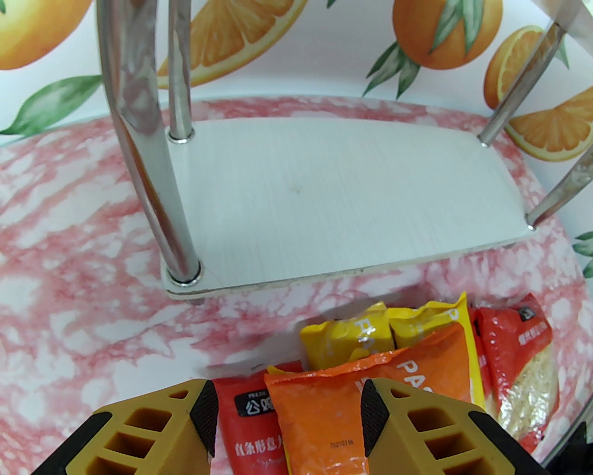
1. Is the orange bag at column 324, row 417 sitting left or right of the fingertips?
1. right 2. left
1
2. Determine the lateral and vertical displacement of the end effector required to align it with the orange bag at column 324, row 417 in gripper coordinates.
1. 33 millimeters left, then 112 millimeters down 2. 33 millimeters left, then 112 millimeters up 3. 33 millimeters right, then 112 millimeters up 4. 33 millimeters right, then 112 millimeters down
4
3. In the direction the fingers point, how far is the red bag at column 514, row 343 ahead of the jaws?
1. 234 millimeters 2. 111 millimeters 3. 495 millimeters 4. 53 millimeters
2
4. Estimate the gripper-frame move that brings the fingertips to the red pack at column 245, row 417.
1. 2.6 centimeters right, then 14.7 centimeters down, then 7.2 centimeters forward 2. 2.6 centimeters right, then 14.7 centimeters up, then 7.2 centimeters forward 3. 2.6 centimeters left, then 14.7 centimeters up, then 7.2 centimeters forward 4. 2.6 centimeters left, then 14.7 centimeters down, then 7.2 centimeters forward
4
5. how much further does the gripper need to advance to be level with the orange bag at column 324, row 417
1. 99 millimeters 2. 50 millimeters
2
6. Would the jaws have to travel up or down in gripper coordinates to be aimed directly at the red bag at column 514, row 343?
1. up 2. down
2
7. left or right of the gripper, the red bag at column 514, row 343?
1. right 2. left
1
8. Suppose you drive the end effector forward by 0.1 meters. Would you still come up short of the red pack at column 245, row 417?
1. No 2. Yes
1
